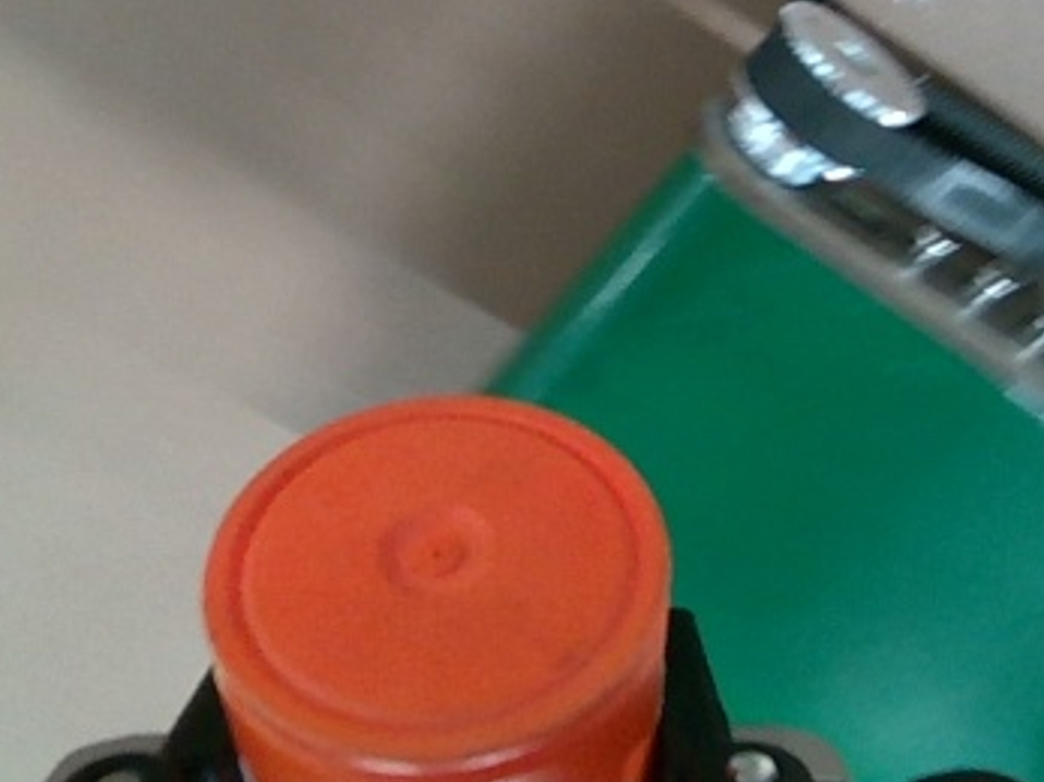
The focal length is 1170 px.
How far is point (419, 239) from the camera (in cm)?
28.9
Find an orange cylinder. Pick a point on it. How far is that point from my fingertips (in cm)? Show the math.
Where the fingertips would meet: at (468, 673), depth ≈ 16.4 cm
Orange cylinder: at (434, 581), depth ≈ 11.3 cm
Ahead = object depth - fingertip depth = 11.3 - 16.4 = -5.1 cm
Right of the fingertips ≈ 0.0 cm
Down from the fingertips ≈ -2.8 cm
Total distance = √(ahead² + right² + down²) = √((-5.1)² + 0.0² + (-2.8)²) = 5.8 cm
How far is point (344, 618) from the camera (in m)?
0.110
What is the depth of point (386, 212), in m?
0.286
